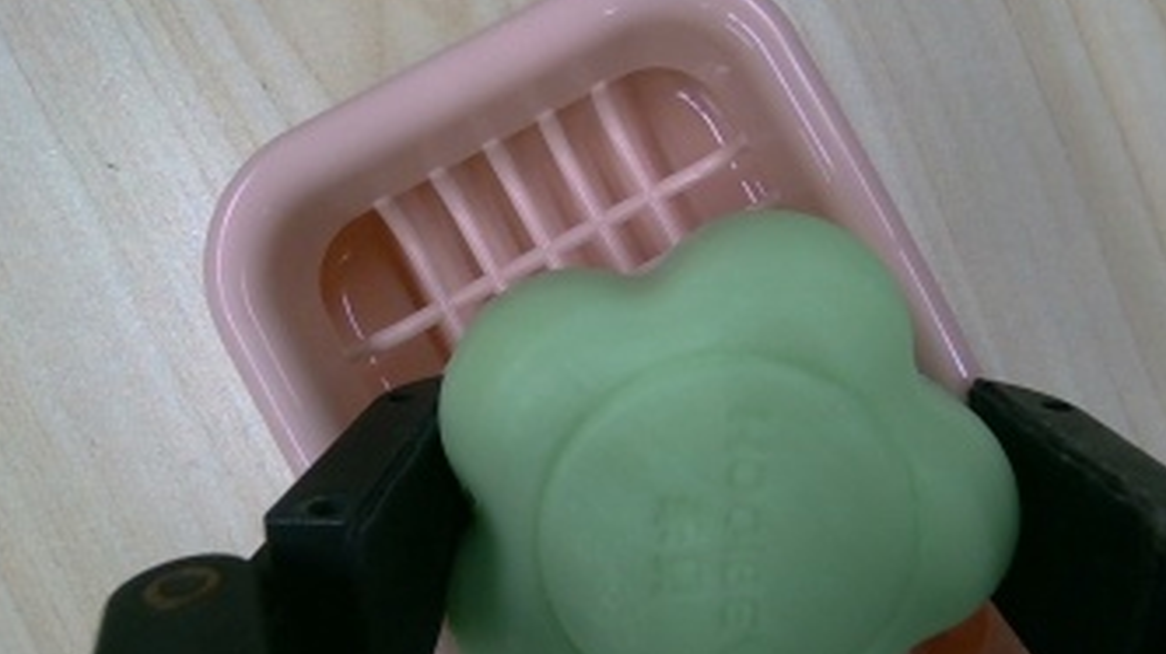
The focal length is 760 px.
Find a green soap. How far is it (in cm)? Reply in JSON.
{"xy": [747, 494], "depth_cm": 6.6}
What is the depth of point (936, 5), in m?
0.132
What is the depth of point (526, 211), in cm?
11.9
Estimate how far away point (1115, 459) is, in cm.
7.4
